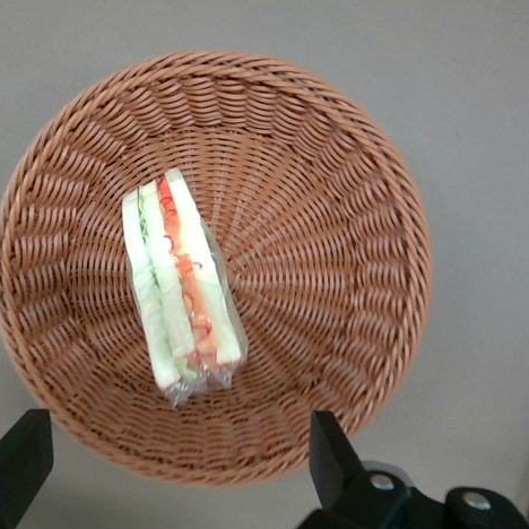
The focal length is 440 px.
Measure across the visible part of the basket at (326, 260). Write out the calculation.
Physical span ≈ 29.0 cm
Edges: (211, 52), (211, 484)
Span in pixels = 484 − 52 = 432 px
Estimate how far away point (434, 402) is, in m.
0.360
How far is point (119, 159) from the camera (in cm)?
32.3
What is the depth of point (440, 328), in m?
0.352
